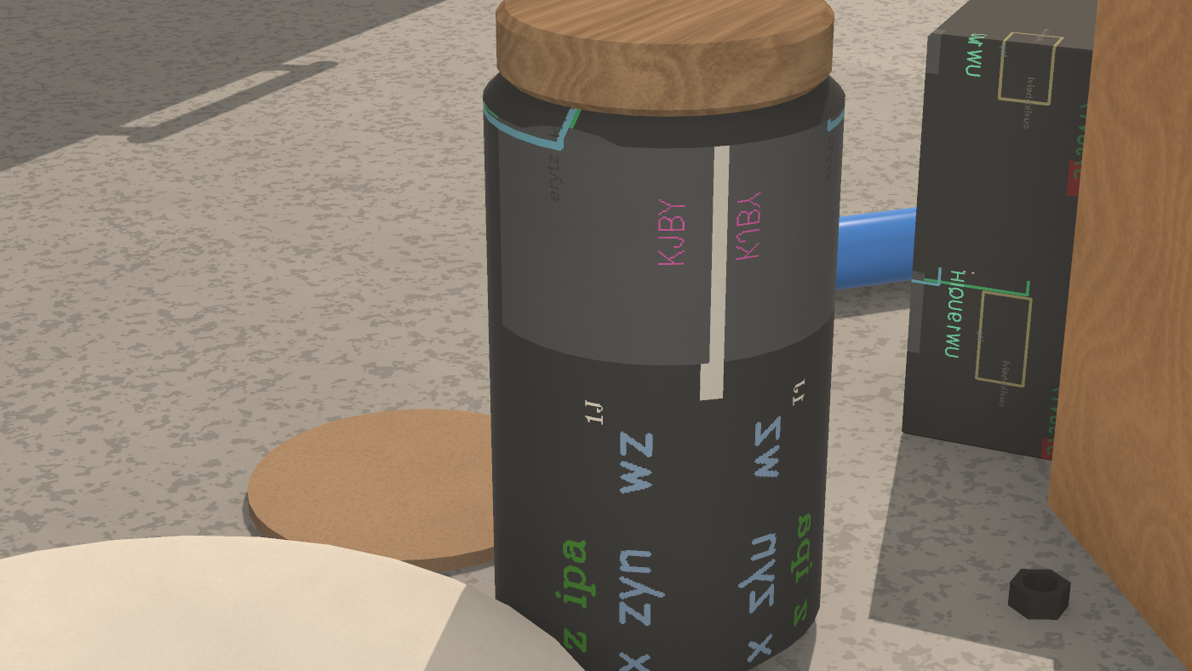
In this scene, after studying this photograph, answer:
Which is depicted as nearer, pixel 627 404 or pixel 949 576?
pixel 627 404

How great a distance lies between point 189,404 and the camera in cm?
59.5

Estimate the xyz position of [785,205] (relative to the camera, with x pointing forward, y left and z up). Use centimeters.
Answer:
(41.2, -3.9, 2.7)

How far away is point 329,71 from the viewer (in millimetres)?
930

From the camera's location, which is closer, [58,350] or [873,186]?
[58,350]

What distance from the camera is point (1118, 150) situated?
18.75 inches

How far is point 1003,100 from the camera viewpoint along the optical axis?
1.729ft

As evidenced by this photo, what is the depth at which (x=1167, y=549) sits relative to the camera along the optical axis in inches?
18.37

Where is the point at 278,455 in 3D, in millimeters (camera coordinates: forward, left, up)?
(555, 89, -33)

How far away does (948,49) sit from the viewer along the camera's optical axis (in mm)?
528

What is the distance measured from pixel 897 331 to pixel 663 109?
0.265 m

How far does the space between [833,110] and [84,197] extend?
16.79 inches

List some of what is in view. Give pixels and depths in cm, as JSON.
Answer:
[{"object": "nut", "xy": [1039, 593], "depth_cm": 48.0}, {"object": "jar", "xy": [661, 323], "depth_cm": 41.3}]

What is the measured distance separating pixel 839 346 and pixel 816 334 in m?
0.203

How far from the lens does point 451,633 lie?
0.451 m

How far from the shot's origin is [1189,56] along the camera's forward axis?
0.438 m

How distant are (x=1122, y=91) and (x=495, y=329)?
0.161 m

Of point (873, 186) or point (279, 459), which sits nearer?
point (279, 459)
